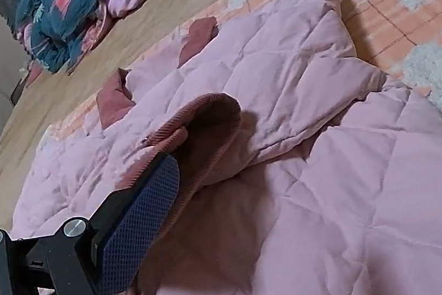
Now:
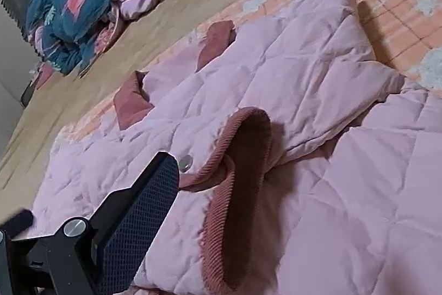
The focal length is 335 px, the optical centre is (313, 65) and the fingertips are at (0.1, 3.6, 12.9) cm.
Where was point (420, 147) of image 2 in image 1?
[400, 148]
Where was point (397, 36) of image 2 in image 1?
[380, 32]
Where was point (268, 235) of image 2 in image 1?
[242, 239]
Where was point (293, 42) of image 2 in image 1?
[272, 38]
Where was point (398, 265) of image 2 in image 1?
[376, 273]
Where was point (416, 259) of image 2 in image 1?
[395, 267]
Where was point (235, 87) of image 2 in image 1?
[213, 84]
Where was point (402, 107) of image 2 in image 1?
[382, 105]
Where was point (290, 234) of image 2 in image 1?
[264, 238]
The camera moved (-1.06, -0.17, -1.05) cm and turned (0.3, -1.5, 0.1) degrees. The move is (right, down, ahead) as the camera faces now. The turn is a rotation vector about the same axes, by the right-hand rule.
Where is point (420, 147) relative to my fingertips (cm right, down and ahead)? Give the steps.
Same point in image 1: (400, 148)
Lens distortion: too large to triangulate
Estimated depth ≈ 20.2 cm
Right of the camera ≈ 6.8 cm
Down from the camera ≈ 5.2 cm
From the fingertips = (right, down, depth) - fingertips = (6.8, 5.2, 20.2) - (0.1, 3.6, 12.9) = (6.7, 1.6, 7.3) cm
Between the fingers? no
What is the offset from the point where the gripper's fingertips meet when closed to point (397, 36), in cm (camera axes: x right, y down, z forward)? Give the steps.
Same point in image 1: (380, 32)
Lens distortion: small
With the camera's turn undone = (380, 32) rotated by (-0.3, 1.5, -0.1) degrees = (389, 33)
Shift in x = 389 - 397 = -8 px, too small to triangulate
Estimated depth ≈ 34.5 cm
Right of the camera ≈ 8.8 cm
Down from the camera ≈ -3.1 cm
From the fingertips = (right, down, depth) - fingertips = (8.8, -3.1, 34.5) - (0.1, 3.6, 12.9) = (8.7, -6.7, 21.6) cm
Between the fingers? no
